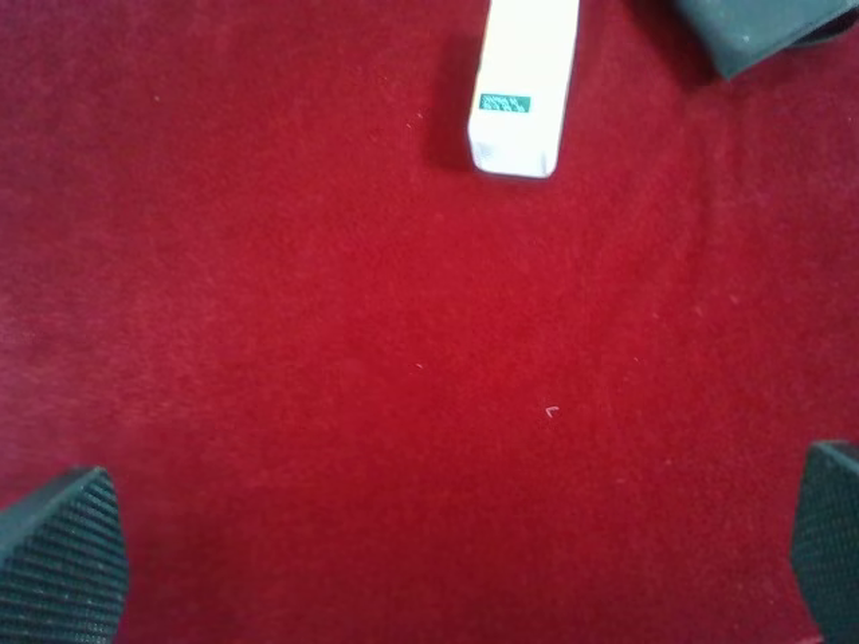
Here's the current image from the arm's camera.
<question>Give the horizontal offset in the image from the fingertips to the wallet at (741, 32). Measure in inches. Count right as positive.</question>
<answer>5.7</answer>
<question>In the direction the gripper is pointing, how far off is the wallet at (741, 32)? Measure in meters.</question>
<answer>0.307</answer>
